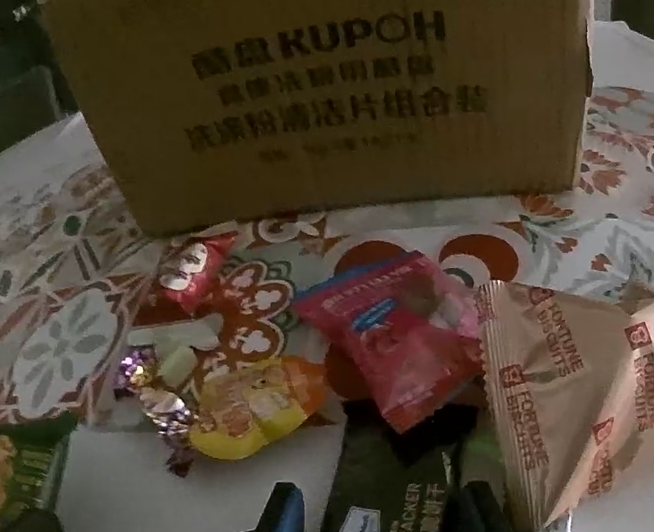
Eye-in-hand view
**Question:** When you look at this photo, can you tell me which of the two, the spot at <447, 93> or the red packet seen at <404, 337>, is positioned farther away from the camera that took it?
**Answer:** spot at <447, 93>

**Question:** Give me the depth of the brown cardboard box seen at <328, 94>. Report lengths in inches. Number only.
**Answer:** 8

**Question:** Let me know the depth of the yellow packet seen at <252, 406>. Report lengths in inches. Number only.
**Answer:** 5

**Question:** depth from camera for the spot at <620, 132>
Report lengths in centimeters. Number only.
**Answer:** 25

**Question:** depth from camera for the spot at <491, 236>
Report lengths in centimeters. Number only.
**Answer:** 20

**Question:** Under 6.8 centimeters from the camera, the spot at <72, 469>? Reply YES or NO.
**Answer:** NO.

